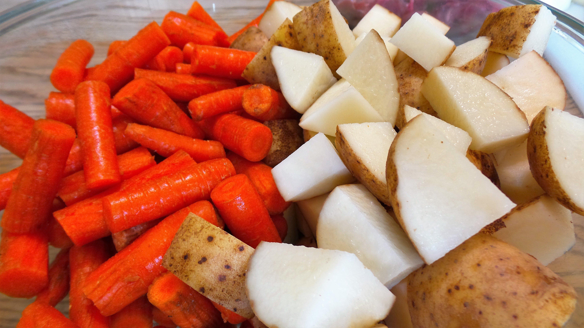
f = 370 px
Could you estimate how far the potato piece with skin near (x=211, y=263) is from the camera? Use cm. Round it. 12 centimetres
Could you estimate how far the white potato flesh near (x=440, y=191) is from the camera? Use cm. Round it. 11 centimetres
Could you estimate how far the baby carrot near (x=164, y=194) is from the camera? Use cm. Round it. 15 centimetres
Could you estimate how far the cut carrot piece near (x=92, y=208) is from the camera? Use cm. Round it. 15 centimetres
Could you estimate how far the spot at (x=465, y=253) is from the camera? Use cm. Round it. 11 centimetres
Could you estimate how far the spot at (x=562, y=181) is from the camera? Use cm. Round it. 12 centimetres
